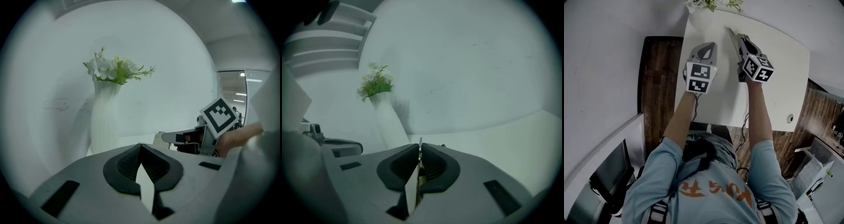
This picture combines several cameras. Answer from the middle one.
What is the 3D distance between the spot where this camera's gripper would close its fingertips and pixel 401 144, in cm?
15.5

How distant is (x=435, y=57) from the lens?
0.218m

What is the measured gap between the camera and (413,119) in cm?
34.4

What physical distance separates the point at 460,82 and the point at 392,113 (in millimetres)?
267

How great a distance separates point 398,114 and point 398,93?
0.124 metres

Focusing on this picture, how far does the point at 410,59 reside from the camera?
26.3 centimetres

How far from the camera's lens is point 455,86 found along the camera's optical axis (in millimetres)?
218

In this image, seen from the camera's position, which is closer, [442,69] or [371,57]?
[442,69]

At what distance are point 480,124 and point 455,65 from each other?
0.240 metres

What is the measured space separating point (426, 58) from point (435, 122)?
0.278m

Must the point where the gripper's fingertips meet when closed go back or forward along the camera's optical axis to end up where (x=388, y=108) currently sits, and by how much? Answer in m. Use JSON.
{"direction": "forward", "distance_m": 0.110}

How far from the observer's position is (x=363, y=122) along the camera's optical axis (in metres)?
0.583

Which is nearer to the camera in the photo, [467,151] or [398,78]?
[467,151]

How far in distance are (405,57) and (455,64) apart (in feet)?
0.771

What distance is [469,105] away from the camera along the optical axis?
0.695ft

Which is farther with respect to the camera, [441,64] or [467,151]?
[441,64]

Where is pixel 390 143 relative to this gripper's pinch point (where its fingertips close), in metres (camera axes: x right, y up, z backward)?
(-0.113, -0.071, -0.114)

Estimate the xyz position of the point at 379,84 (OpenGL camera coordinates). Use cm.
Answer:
(-13.0, 8.0, -17.3)

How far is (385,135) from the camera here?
21.7 cm

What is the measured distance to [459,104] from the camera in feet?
0.746

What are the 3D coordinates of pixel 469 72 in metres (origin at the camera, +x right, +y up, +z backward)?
(0.166, 0.134, -0.181)

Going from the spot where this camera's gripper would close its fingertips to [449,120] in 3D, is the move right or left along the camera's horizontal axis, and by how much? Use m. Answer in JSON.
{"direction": "right", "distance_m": 0.120}

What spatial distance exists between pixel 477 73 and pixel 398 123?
0.335 m

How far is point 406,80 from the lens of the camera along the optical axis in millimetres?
305

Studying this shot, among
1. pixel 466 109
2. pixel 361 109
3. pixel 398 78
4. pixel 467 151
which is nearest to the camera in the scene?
pixel 467 151

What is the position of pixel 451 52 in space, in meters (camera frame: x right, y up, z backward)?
(0.109, 0.218, -0.186)

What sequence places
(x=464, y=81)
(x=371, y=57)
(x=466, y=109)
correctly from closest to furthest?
(x=464, y=81) → (x=466, y=109) → (x=371, y=57)
